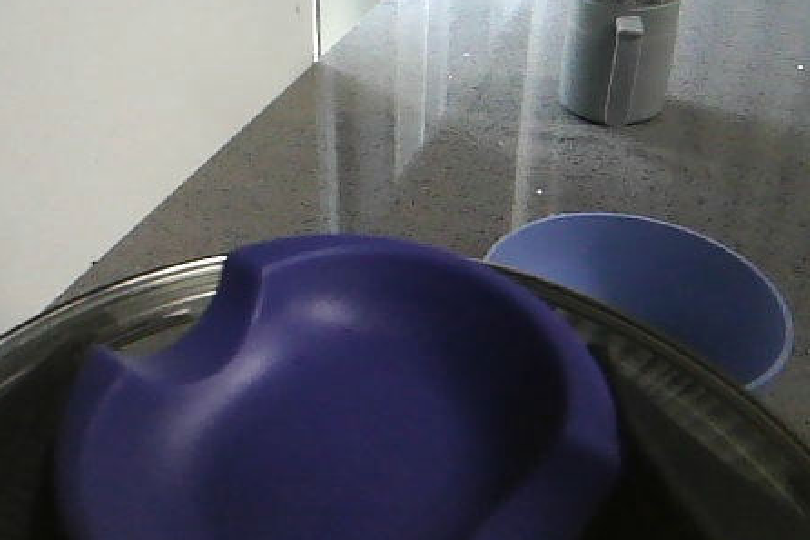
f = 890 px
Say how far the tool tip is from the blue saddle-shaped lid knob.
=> 2.0 cm.
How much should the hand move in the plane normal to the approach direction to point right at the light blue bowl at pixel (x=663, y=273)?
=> 19.1 cm right; 17.2 cm down.
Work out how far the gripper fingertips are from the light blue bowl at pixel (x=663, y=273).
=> 43.2 cm.
